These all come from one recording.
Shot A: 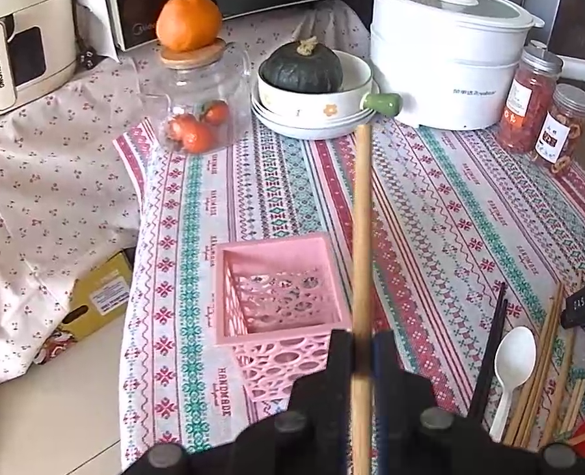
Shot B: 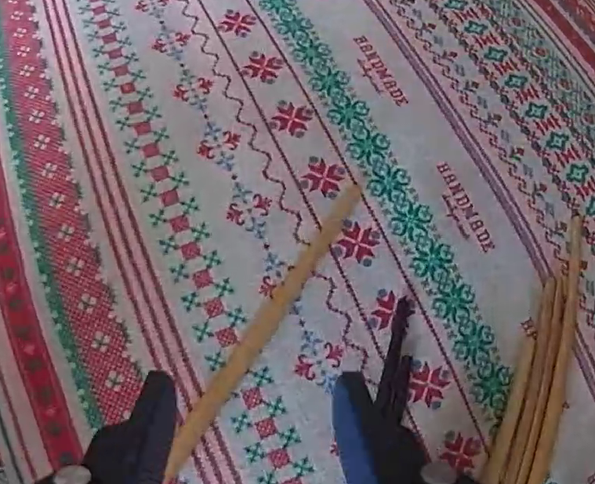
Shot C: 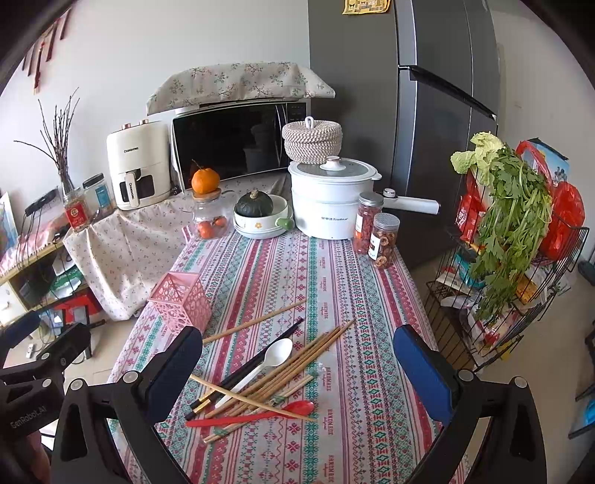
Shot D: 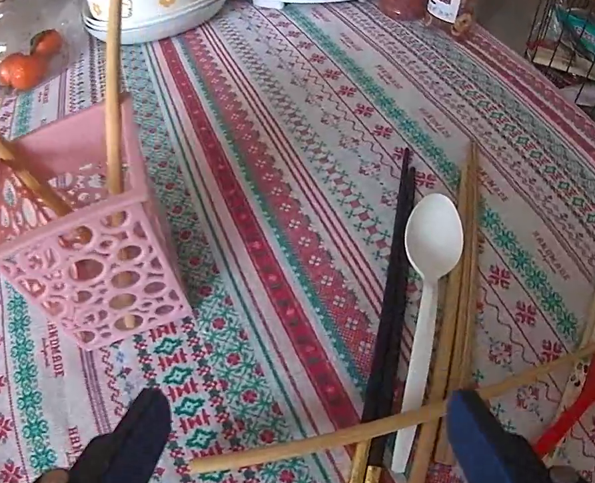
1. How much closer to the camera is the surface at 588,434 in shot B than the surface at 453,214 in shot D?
8 cm
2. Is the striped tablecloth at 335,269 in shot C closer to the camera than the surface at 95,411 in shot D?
no
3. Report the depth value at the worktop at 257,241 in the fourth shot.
24 cm
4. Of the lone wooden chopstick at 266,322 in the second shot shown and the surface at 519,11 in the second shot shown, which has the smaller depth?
the lone wooden chopstick at 266,322 in the second shot shown
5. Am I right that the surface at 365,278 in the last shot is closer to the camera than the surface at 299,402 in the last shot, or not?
no
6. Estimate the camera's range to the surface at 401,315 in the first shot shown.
33 cm
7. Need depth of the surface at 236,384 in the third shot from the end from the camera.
16 cm
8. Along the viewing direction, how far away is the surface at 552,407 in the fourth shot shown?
18 cm
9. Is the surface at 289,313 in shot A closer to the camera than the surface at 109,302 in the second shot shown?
no
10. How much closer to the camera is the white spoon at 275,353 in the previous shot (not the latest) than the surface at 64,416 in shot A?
23 cm
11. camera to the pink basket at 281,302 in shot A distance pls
31 cm
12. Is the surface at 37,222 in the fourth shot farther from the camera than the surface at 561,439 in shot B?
yes
